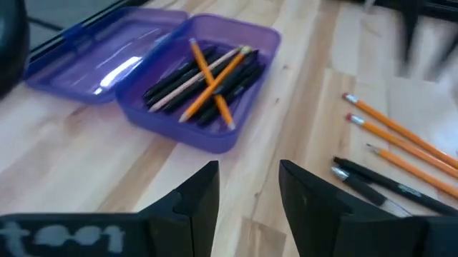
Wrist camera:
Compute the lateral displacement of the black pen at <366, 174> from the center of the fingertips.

12.5 centimeters to the right.

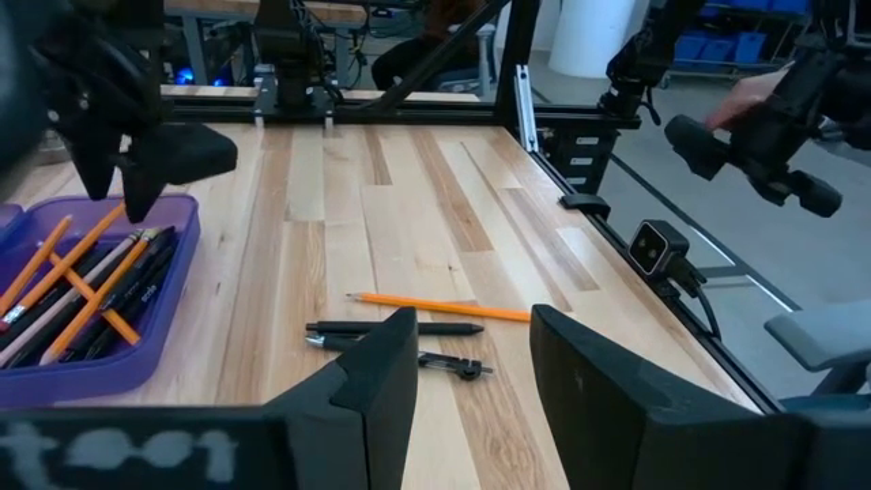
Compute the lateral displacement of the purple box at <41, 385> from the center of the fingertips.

25.5 centimeters to the left.

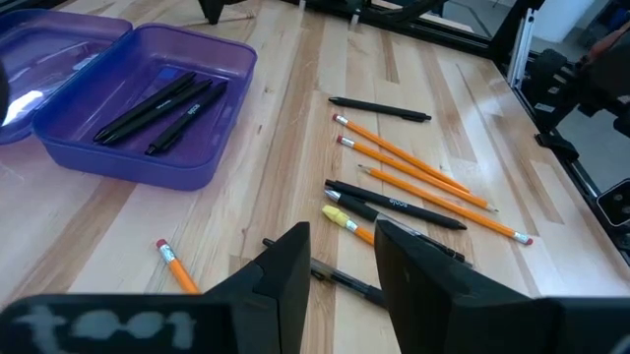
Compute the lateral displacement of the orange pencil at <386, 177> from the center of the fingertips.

6.1 centimeters to the right.

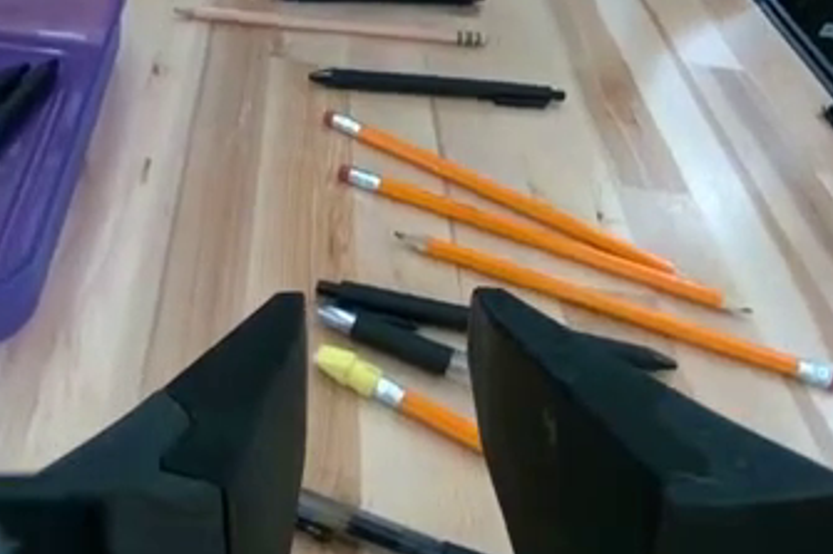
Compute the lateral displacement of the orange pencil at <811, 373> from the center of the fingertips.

18.7 centimeters to the right.

